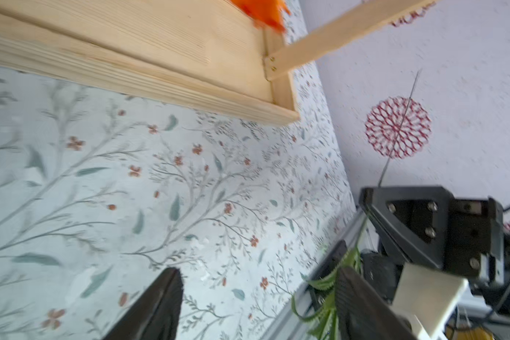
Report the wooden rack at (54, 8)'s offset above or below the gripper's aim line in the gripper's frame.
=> 8.7 cm up
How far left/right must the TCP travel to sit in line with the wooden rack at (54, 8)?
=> 21.1 cm to the left
